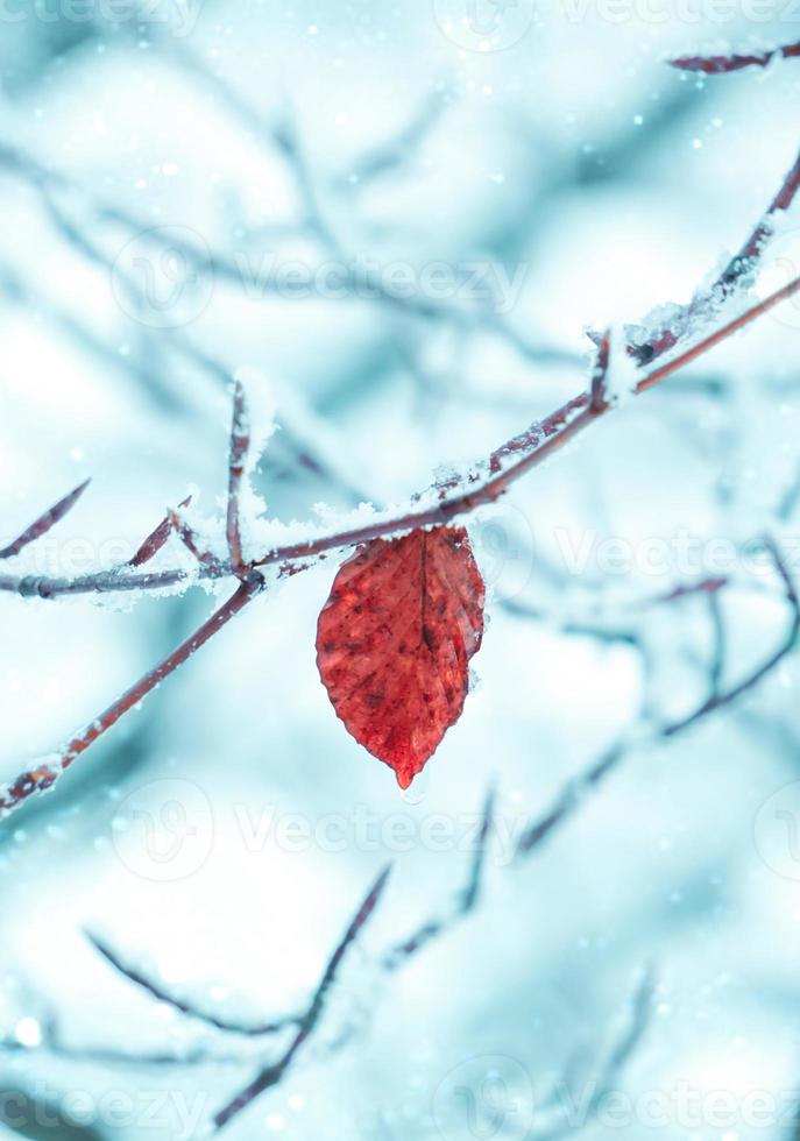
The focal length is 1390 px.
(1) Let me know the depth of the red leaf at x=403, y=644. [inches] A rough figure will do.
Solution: Its depth is about 12 in.
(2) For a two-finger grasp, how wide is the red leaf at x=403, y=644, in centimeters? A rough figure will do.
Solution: I'd estimate 3 cm.
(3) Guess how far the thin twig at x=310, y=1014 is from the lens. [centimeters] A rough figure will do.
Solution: The depth is 42 cm.
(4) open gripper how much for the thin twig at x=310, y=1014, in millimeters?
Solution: Close to 4 mm.
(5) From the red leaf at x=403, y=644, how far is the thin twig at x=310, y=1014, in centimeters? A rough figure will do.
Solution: The distance is about 17 cm.
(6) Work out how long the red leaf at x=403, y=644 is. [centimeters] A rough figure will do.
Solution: Estimated 6 cm.
